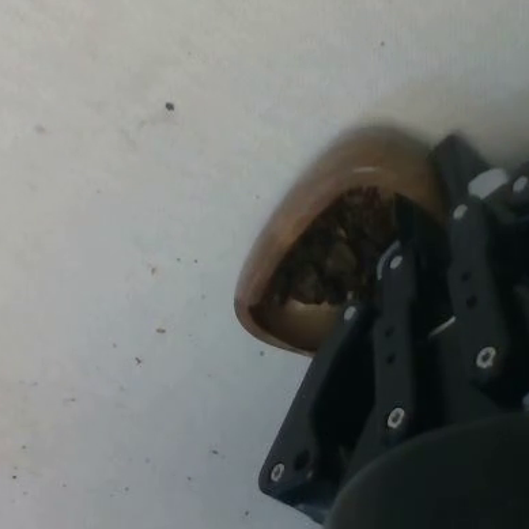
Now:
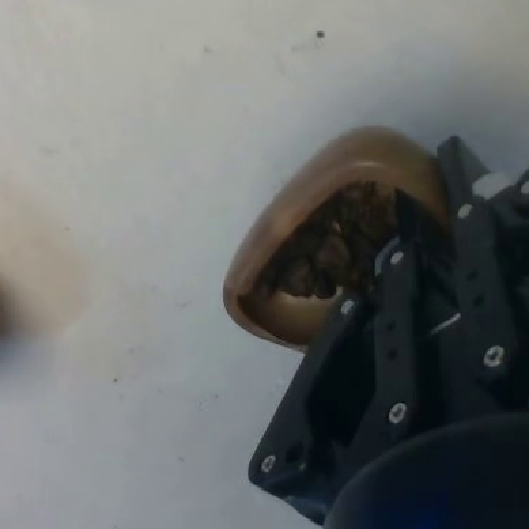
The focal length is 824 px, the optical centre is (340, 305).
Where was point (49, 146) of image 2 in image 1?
out of view
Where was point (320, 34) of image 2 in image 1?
[166, 109]
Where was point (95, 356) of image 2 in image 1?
out of view
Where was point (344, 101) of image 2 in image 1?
[210, 180]
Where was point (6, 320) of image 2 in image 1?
out of view
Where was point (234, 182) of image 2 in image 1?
[102, 271]
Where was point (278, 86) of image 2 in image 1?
[129, 167]
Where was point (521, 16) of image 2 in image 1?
[401, 78]
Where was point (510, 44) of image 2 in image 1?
[393, 109]
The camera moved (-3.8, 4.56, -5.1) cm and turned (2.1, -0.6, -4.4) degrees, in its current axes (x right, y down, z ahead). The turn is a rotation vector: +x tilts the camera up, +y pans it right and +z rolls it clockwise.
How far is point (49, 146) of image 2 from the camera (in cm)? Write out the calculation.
Match in image 1: out of view, so can't triangulate
Estimated depth ≈ 36.7 cm
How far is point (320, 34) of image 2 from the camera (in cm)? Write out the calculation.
Match in image 1: (166, 109)
Lens distortion: small
Without the rotation = (166, 109) rotated by (-2.1, 0.6, 4.4) degrees = (191, 129)
Shift in x = 191 − 320 = -129 px
Pixels from centre = 191 − 340 = -149 px
Depth = (focal length × move right − pixels from centre × move ahead) / shift = (824 × (-3.8) − (-149) × (-5.1)) / (-129) = (-3131.2 − 759.9) / (-129) = -3891.1 / (-129) = 30.2 cm
